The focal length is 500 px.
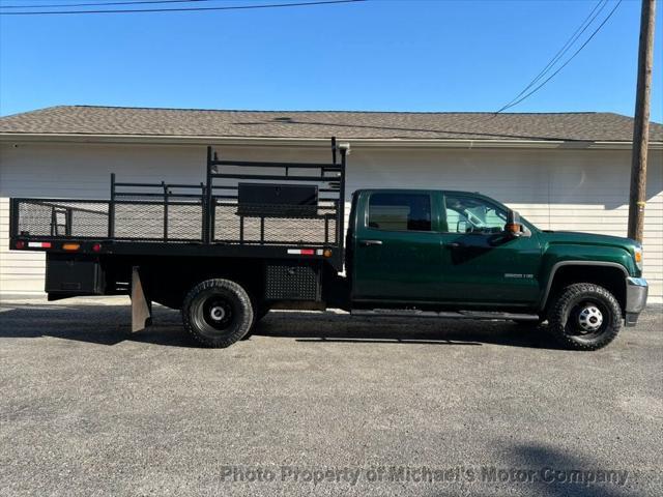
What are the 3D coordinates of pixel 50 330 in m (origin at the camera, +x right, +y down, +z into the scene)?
(-4.05, 1.19, 7.16)

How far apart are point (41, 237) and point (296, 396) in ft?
13.0

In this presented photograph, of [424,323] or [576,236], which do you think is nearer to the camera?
[576,236]

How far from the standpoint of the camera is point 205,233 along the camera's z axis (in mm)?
6152

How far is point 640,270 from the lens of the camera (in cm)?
640

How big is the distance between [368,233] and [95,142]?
290 inches

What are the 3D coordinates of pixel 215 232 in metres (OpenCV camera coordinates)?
(-1.44, -0.20, 6.19)

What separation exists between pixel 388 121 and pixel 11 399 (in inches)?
408

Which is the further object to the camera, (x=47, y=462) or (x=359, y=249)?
(x=359, y=249)

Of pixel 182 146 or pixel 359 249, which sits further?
pixel 182 146

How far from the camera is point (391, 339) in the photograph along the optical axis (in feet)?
22.5

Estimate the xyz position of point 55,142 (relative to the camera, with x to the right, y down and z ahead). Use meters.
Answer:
(-5.97, -2.30, 10.77)

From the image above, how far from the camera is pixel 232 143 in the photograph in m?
10.6

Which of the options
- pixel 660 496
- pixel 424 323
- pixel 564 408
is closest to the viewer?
pixel 660 496

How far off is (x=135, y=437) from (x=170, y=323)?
4436 millimetres

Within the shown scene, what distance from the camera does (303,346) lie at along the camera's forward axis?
6422 mm

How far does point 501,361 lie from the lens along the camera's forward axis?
5809mm

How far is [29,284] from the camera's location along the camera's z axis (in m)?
11.2

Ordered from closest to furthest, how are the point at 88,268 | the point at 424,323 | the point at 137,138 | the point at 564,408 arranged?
the point at 564,408, the point at 88,268, the point at 424,323, the point at 137,138

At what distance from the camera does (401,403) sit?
435 cm

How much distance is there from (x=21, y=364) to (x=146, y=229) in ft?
6.60

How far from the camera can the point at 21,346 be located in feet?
20.5

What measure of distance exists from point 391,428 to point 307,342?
296 cm
